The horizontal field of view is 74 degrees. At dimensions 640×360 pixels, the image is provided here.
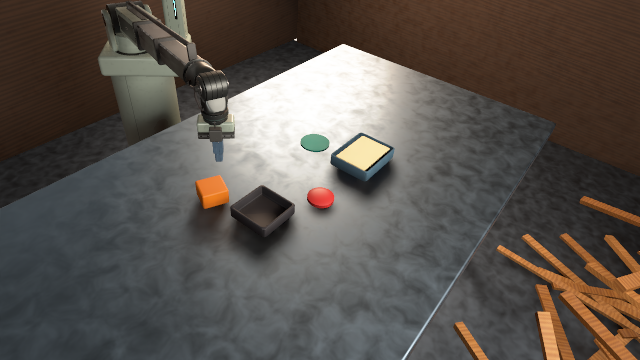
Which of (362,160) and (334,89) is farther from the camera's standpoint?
(334,89)

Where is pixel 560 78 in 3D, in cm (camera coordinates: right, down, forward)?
(163.6, -69.1, 291.6)

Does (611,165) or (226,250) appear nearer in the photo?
(226,250)

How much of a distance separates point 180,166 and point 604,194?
104.27 inches

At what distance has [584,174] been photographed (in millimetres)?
2877

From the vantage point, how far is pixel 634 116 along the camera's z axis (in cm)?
275.9

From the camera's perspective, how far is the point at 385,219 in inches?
47.87

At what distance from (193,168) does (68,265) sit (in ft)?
1.441

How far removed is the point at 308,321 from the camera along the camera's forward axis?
95.1 cm

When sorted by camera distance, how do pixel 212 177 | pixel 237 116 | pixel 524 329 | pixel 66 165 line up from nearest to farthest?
1. pixel 212 177
2. pixel 237 116
3. pixel 524 329
4. pixel 66 165

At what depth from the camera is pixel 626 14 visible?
8.314 feet

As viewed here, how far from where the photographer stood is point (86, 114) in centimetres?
281.7

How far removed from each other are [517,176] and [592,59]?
1.882 m

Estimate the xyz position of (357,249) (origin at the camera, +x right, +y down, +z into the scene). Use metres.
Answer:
(0.098, 0.182, 1.122)

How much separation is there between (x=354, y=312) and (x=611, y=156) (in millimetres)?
2804

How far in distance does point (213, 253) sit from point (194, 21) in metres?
2.590

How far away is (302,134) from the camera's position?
1.509 m

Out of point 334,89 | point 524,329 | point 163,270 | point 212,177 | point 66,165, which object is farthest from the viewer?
point 66,165

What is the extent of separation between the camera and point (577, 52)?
2.781 metres

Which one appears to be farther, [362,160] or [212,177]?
[362,160]

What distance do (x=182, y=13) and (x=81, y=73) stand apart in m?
1.216

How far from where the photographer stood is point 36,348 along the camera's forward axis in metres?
0.858

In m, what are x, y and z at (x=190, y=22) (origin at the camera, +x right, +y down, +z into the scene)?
(-0.953, -1.159, 3.153)
